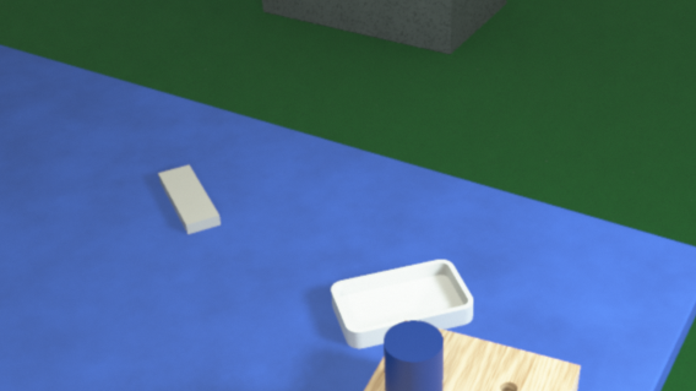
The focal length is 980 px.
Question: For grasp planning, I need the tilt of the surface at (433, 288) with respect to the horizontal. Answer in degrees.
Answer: 0

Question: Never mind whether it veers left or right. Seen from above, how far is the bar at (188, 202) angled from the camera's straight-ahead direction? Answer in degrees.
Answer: 23

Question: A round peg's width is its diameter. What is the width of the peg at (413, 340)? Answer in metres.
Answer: 0.038

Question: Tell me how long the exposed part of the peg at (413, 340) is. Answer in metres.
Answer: 0.049

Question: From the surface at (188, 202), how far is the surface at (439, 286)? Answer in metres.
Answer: 0.253

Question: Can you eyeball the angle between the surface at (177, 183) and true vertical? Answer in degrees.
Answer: 90

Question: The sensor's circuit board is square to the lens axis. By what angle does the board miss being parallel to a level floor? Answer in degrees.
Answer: 55

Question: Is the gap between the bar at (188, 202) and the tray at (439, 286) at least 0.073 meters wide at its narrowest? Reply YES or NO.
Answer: YES

